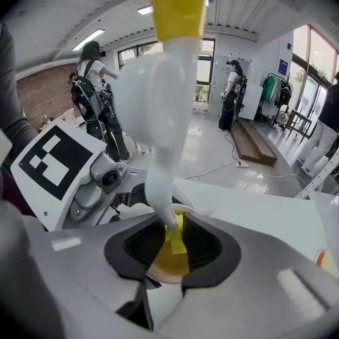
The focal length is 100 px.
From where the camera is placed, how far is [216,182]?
45.84 inches

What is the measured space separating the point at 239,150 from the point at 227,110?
1264mm

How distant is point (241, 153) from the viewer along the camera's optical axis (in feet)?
4.46

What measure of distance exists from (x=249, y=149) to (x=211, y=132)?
34.74 inches

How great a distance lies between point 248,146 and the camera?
1484 mm

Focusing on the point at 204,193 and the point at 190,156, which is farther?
the point at 190,156

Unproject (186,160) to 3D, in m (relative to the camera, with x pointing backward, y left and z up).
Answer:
(-1.457, -0.260, 0.134)

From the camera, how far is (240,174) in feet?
3.96

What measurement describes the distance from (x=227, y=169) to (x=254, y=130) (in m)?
1.54

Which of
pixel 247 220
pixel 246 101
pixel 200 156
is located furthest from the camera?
pixel 246 101

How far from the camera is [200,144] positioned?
1716 mm

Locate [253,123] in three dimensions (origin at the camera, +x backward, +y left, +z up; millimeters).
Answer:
(-1992, -2250, 1222)

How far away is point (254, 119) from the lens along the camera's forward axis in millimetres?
2134

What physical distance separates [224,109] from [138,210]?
2796 mm

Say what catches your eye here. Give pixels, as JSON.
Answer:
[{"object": "brush", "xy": [160, 133]}]

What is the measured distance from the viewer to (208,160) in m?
1.43

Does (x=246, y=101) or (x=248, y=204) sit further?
(x=246, y=101)

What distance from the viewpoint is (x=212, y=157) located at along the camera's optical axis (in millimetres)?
1457
